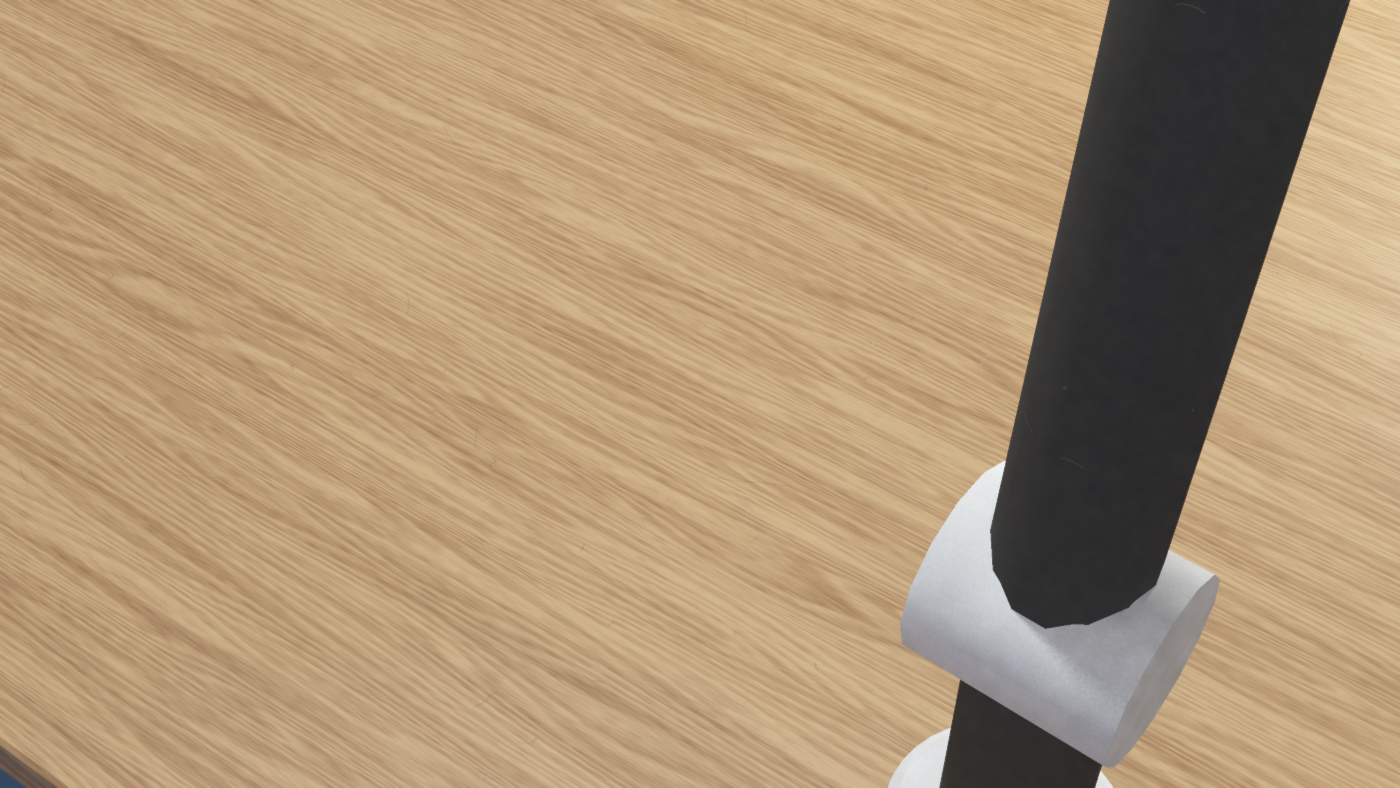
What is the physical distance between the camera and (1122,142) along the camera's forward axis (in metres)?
0.421

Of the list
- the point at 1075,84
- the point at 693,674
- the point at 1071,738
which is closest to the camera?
the point at 1071,738

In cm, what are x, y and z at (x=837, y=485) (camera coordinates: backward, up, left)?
(-79.9, -3.9, -5.9)

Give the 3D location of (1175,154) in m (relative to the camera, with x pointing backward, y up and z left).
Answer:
(-0.413, 0.053, -0.105)

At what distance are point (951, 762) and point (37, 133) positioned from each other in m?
0.599

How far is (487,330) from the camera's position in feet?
2.825

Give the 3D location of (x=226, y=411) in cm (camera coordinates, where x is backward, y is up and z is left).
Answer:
(-82.5, -0.8, 20.9)

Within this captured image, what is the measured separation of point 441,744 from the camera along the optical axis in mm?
709

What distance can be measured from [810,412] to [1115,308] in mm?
384

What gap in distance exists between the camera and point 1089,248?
445 millimetres

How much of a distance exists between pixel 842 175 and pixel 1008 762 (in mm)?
423

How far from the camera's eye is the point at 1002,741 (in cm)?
57.5

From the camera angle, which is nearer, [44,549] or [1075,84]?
[44,549]

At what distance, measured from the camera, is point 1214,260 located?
43.3 cm

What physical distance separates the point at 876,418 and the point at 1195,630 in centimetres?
28.2

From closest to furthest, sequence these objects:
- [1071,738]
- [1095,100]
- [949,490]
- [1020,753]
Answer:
1. [1095,100]
2. [1071,738]
3. [1020,753]
4. [949,490]

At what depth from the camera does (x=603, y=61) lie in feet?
3.286

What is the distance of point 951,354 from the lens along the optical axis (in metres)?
0.853

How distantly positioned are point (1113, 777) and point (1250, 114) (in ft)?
1.193

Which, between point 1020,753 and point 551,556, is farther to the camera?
point 551,556

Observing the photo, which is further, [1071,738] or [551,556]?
[551,556]

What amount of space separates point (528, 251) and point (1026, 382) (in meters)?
0.440

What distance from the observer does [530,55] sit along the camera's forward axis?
1.005 metres
